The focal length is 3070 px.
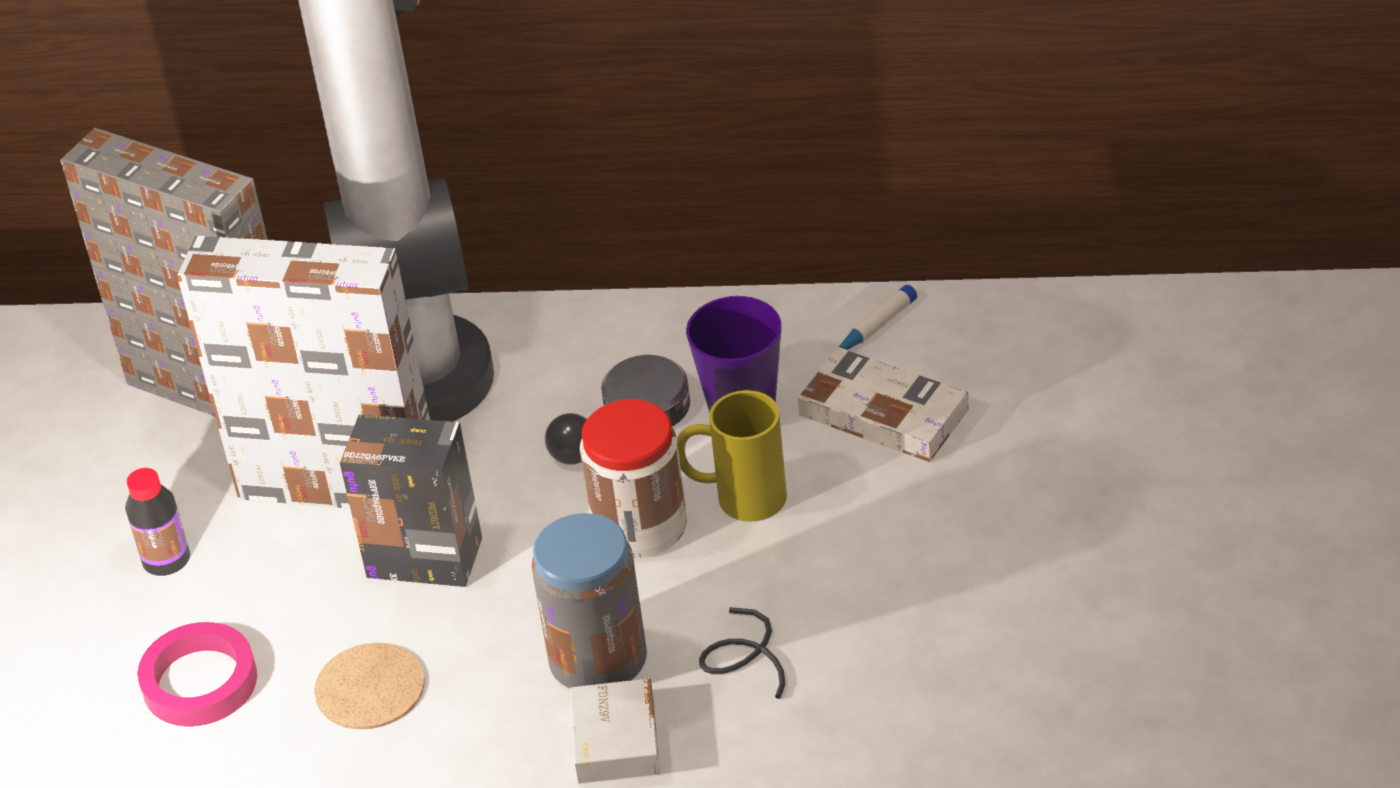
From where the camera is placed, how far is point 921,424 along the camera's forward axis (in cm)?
293.2

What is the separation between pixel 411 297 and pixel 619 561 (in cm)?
41.2

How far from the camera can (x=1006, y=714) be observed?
2699mm

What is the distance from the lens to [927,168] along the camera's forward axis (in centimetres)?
334.7

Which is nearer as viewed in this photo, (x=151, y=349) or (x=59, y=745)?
(x=59, y=745)

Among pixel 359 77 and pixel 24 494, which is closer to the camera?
pixel 359 77

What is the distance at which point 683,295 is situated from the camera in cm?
313.3

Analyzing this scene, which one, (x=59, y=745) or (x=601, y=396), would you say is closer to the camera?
(x=59, y=745)

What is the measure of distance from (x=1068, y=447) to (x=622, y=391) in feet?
1.423

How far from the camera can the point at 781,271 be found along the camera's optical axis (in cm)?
346.3

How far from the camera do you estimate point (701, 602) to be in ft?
9.271

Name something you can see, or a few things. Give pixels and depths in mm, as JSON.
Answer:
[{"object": "marker", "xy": [880, 317], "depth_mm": 3059}]

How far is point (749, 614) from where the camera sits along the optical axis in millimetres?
2806

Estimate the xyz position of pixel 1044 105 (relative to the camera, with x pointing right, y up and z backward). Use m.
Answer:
(0.367, 0.308, -3.278)

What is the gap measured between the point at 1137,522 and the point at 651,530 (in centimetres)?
45.1

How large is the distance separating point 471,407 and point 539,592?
384 millimetres

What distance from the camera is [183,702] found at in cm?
275.9

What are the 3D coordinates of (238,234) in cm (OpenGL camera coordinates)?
(-43.0, 14.9, -286.4)
